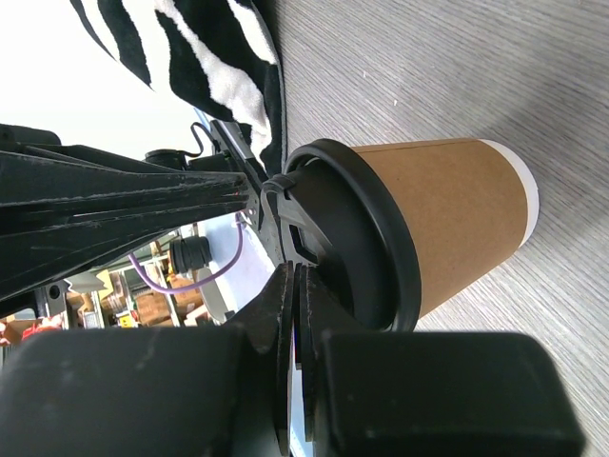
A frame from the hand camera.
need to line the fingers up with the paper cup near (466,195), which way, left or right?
right
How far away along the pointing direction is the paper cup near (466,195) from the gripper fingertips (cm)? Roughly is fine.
2 cm
